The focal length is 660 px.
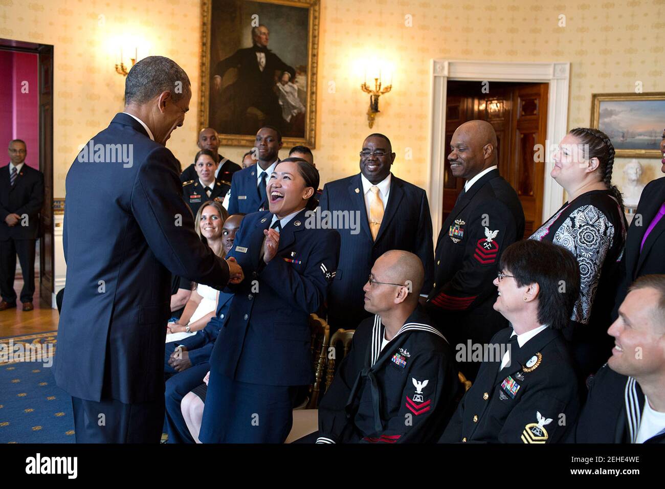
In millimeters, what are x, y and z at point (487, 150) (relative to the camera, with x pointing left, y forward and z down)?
(-852, 3598, -515)

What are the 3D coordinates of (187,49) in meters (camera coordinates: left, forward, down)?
(1.69, 7.68, -2.29)

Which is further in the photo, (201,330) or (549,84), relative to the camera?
(549,84)

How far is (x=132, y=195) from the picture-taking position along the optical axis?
2.15 m

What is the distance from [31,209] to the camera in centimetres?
751

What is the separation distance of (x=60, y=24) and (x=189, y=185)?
2.49m

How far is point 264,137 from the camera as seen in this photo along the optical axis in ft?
18.3

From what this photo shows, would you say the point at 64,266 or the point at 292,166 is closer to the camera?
the point at 292,166

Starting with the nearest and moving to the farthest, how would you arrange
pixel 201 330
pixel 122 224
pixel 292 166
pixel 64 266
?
pixel 122 224
pixel 292 166
pixel 201 330
pixel 64 266

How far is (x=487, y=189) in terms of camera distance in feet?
11.4

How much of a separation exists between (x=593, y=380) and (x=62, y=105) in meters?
6.71

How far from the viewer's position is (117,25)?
731 cm

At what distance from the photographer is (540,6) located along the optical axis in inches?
341

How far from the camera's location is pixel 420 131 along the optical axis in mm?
8727

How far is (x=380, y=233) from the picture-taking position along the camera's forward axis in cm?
445

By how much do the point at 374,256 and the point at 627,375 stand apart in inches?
103

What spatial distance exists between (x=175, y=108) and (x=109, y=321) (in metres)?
0.79

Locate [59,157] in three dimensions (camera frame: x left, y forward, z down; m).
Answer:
(3.06, 7.33, -0.98)

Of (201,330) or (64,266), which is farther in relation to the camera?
(64,266)

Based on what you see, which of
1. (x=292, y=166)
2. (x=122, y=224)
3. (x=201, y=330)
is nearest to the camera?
(x=122, y=224)

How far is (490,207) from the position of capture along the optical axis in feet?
10.9

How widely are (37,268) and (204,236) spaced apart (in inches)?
256

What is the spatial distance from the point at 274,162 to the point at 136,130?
338 centimetres
